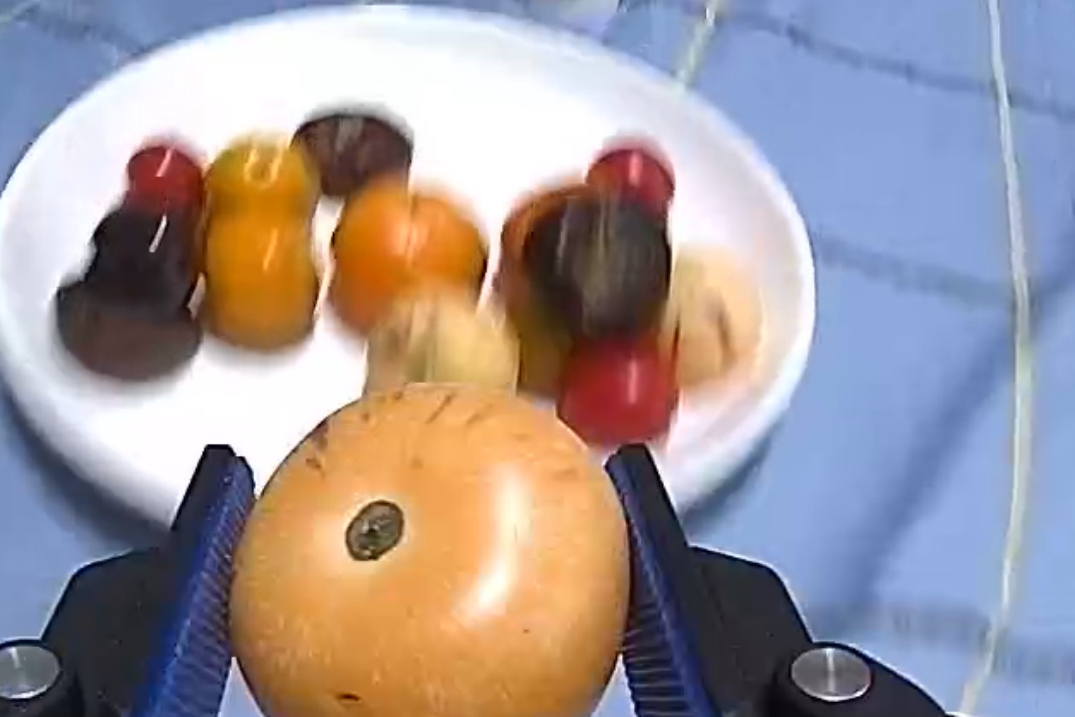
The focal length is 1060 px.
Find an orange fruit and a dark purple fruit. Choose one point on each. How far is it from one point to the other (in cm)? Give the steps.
Orange fruit: pixel (400, 234), depth: about 30.3 cm
Dark purple fruit: pixel (599, 256), depth: about 27.6 cm
Difference in the image plane: about 5.3 cm
Depth difference = 30.3 - 27.6 = 2.7 cm
Distance = sqrt(difference in the image plane^2 + depth difference^2) = sqrt(5.3^2 + 2.7^2) = 5.9 cm
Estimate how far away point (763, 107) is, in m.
0.45
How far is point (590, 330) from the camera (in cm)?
27.4
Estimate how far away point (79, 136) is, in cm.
35.3
